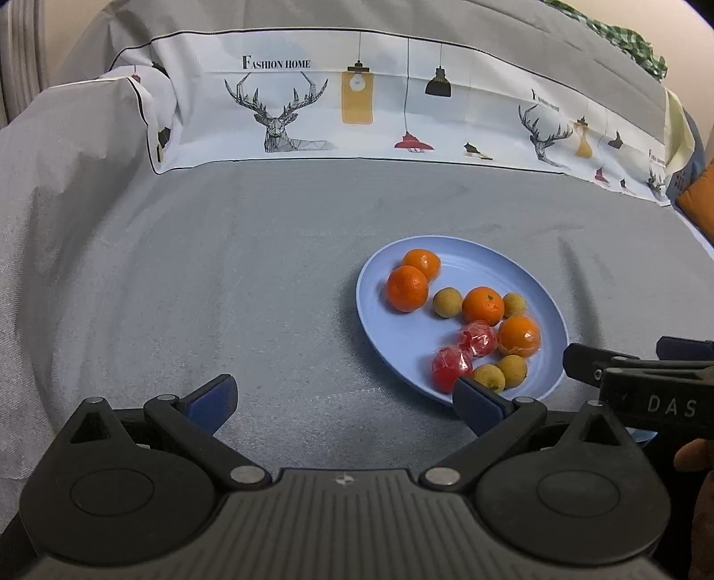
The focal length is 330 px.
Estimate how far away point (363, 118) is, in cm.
57.9
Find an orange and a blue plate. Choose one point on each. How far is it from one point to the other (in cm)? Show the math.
Orange: pixel (407, 287), depth ≈ 27.2 cm
Blue plate: pixel (407, 341), depth ≈ 26.6 cm
Gap in the image plane ≈ 4.4 cm
Depth gap = 27.2 − 26.6 = 0.6 cm
Distance = √(gap in the image plane² + depth gap²) = √(4.4² + 0.6²) = 4.4 cm
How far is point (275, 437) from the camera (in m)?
0.199
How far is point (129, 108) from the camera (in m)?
0.321
